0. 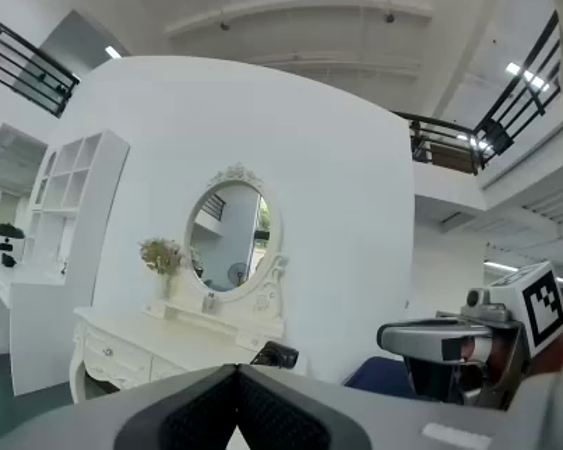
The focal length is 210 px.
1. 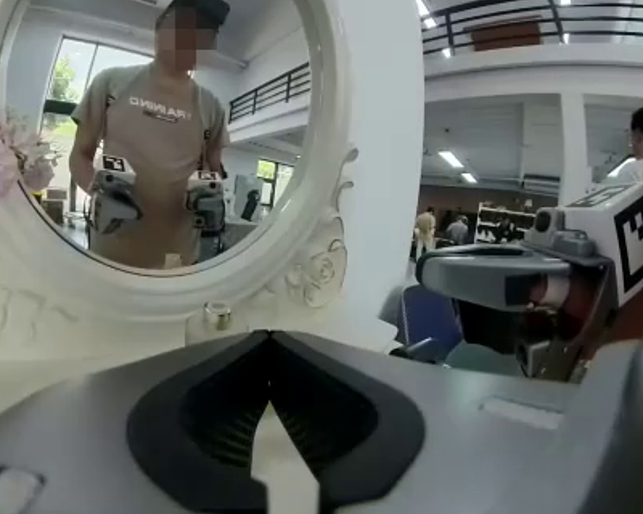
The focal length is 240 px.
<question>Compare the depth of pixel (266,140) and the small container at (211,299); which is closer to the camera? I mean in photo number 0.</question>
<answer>small container at (211,299)</answer>
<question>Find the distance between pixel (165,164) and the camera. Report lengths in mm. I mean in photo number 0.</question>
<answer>1227</answer>
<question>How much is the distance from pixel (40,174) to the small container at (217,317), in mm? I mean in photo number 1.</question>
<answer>255</answer>
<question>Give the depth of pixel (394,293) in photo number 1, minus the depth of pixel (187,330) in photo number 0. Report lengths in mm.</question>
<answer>197</answer>
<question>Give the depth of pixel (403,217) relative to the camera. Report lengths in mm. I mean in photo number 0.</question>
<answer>999</answer>
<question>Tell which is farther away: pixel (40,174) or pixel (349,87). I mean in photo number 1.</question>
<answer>pixel (349,87)</answer>
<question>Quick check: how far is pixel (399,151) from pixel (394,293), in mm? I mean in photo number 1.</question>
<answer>526</answer>
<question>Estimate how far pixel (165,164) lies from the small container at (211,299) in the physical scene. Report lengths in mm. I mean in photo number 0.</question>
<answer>937</answer>
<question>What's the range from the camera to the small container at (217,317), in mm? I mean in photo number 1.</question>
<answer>221</answer>
